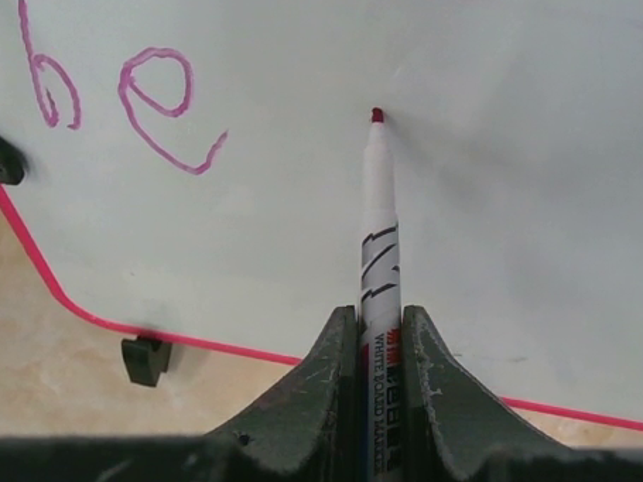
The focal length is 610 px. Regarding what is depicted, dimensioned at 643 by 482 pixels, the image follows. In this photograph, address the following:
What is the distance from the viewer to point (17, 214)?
258 millimetres

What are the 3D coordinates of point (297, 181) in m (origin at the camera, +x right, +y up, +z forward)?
(-0.007, 0.019, 0.203)

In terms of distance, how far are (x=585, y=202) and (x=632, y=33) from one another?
0.189 feet

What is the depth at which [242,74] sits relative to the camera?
175 mm

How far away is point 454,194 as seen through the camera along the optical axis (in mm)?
189

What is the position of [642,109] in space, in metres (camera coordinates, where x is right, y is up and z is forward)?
(0.083, 0.034, 0.149)

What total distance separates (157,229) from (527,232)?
0.453ft

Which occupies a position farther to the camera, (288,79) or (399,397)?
(288,79)

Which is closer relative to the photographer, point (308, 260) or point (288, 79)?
point (288, 79)

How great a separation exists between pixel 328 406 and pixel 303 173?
12.3 centimetres

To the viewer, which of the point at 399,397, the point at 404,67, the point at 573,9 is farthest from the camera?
the point at 404,67

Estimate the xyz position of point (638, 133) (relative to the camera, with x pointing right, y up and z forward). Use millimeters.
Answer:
(86, 29, 155)

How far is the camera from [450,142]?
17.4 centimetres

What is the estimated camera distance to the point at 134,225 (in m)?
0.244

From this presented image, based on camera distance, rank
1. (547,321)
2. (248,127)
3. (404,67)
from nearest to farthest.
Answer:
(404,67) → (248,127) → (547,321)

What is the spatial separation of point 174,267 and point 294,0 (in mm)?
139

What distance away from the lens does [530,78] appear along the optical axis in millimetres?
151

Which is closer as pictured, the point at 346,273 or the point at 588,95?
the point at 588,95

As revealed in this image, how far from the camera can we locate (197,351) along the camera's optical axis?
12.82 inches

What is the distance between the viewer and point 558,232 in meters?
0.190

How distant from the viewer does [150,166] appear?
21.6 cm

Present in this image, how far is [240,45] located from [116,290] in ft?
0.506

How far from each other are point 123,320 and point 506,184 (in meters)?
0.202
